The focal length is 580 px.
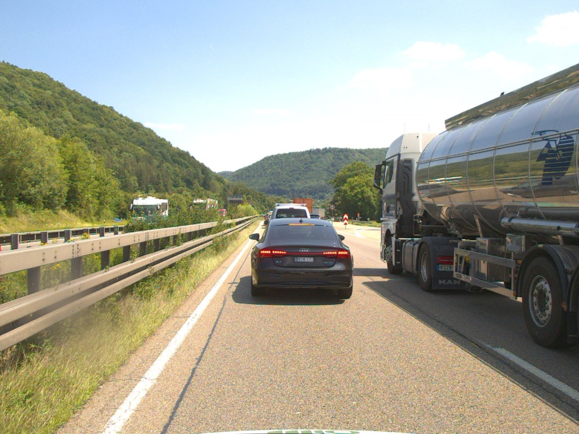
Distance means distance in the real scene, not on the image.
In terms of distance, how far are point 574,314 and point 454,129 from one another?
6500mm

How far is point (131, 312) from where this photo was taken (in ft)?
25.1

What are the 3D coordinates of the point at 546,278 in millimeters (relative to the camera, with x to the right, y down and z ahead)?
(3069, 702, 7024)

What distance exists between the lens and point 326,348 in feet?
22.2

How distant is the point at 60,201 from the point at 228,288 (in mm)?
64306

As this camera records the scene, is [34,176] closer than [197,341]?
No

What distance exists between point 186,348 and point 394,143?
1058 cm

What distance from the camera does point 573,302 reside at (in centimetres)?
640

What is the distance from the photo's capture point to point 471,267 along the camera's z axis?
10039 mm

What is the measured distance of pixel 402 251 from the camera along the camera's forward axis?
14.2 meters

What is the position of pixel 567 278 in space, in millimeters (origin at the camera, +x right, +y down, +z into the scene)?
(3083, 652, 6524)

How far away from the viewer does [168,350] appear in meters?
6.67

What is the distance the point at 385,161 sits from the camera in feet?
53.5

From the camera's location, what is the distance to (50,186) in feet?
220

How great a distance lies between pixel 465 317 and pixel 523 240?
1.46 meters

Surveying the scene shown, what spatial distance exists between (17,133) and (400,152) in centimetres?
5093

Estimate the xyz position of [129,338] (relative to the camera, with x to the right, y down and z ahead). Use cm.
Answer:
(-178, 129, 647)

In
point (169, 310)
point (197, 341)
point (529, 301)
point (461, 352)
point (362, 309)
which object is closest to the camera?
point (461, 352)

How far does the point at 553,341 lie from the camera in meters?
6.78

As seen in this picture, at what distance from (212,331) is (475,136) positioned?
18.4 ft

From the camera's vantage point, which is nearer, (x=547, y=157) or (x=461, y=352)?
(x=461, y=352)

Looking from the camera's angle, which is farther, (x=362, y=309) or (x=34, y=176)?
(x=34, y=176)

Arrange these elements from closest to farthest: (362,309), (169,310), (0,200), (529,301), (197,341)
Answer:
(197,341), (529,301), (169,310), (362,309), (0,200)
